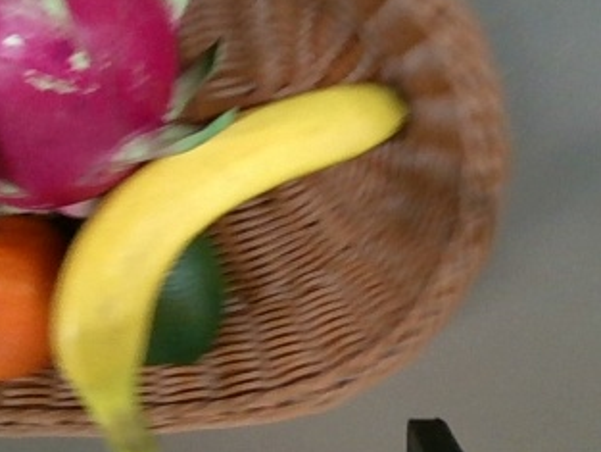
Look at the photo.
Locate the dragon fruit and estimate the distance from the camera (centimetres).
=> (x=52, y=54), 23.0 centimetres
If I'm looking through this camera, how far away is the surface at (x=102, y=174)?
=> 26.9 centimetres
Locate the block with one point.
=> I don't see the block anywhere in the frame.
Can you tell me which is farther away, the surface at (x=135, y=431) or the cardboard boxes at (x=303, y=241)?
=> No cardboard boxes in view, so I can't say.
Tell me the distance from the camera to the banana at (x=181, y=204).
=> 28.4 centimetres
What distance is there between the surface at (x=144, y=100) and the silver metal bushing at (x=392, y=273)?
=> I don't see the silver metal bushing anywhere in the frame.
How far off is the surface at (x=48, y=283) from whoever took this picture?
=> 31.4 centimetres
